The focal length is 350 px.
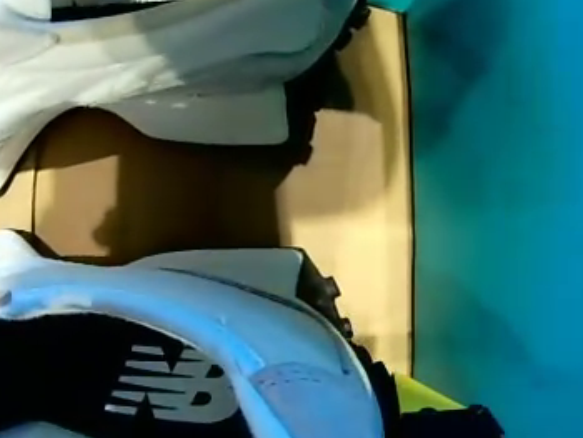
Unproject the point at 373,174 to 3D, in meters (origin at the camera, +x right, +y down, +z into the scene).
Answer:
(0.042, -0.024, 0.179)

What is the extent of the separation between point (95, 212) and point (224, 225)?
0.070 m

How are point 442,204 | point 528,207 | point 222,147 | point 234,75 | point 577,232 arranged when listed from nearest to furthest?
point 577,232 → point 528,207 → point 234,75 → point 442,204 → point 222,147

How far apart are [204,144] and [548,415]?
0.603ft

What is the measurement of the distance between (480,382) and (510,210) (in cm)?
7.0

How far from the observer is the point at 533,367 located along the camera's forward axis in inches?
3.39

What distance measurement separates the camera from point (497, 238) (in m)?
0.111

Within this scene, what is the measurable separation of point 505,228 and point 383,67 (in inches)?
4.77

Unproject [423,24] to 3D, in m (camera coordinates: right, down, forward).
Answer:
(0.067, -0.110, 0.163)

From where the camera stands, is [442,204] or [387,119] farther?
[387,119]

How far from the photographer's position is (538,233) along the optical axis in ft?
0.292

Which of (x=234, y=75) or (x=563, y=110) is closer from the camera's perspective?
(x=563, y=110)

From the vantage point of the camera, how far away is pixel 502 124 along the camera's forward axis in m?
0.107

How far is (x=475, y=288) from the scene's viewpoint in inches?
4.84

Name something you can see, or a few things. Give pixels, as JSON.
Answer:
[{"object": "shoe", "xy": [247, 340]}]

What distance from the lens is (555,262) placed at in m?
0.081

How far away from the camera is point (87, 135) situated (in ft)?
0.538

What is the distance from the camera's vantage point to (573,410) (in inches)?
2.58
